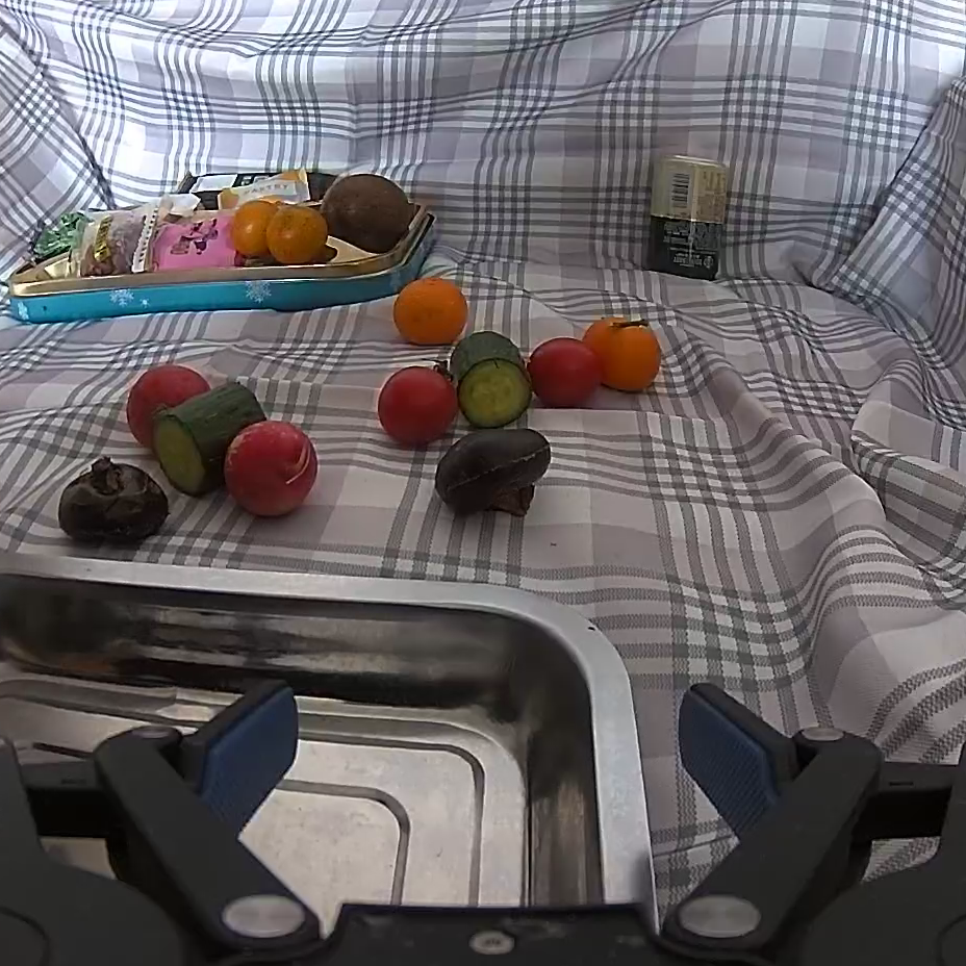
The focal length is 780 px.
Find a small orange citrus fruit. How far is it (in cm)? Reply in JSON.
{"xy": [624, 353], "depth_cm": 37.0}
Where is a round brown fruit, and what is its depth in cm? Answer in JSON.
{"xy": [367, 212], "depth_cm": 48.8}
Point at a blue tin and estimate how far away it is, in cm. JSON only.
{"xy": [226, 297], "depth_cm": 45.9}
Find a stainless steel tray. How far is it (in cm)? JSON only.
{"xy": [611, 676], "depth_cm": 21.4}
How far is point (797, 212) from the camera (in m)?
0.538
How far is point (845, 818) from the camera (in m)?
0.069
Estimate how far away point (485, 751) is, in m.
0.225
